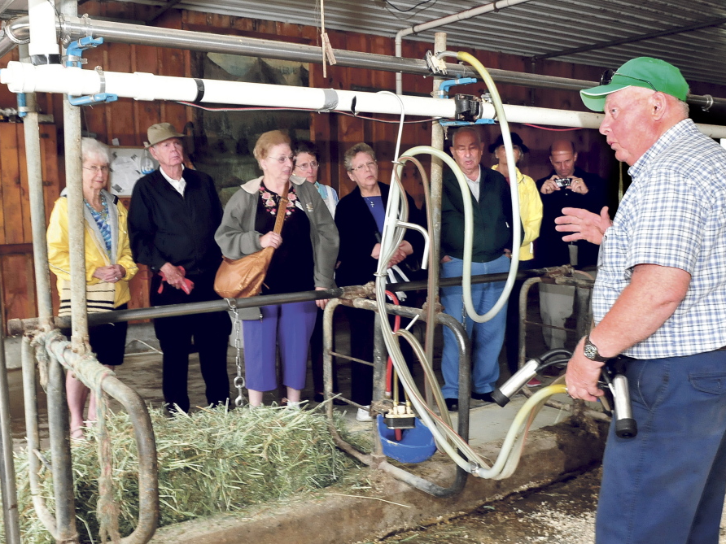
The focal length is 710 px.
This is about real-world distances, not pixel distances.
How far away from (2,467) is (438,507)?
1.65 meters

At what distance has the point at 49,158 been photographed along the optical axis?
5.51 meters

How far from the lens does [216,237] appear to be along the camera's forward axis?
365 centimetres

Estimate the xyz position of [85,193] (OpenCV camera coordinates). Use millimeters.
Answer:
(-1322, -376, 3380)

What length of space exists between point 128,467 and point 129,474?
5cm

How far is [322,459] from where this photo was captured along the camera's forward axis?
2.95m

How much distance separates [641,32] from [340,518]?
6.27 metres

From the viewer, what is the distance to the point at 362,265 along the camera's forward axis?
402cm

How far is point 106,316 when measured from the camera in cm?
248

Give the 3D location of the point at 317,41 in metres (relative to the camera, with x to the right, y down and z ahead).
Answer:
(-0.42, -2.12, 6.51)

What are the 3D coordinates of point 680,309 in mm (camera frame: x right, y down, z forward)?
(785, 93, 1740)

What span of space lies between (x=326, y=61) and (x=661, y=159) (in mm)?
1315

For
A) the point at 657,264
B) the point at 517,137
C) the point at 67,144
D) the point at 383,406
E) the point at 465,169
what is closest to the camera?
the point at 657,264

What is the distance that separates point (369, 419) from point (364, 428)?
11.1 inches

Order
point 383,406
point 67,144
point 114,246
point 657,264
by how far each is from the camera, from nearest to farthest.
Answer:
point 657,264 < point 67,144 < point 383,406 < point 114,246

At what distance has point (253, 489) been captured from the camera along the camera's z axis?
2.72 metres

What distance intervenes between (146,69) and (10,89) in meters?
4.02

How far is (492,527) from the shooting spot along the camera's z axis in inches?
113

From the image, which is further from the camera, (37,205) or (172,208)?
(172,208)

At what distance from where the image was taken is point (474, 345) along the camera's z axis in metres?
4.28

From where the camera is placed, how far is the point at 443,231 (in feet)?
13.6

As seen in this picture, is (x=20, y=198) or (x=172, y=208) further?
(x=20, y=198)

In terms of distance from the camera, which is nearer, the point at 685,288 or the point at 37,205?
the point at 685,288
